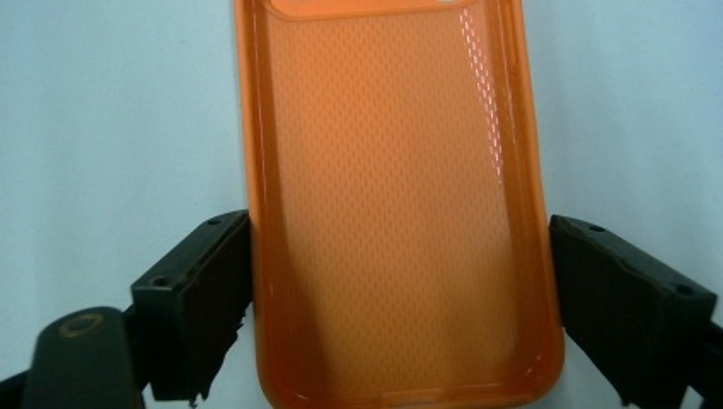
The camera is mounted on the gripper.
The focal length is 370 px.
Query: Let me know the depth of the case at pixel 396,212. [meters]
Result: 0.097 m
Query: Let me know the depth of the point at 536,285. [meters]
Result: 0.093 m
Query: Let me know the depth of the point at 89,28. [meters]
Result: 0.122 m
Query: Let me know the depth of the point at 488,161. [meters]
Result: 0.098 m
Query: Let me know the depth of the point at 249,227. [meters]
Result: 0.090 m
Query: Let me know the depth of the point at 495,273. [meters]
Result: 0.096 m
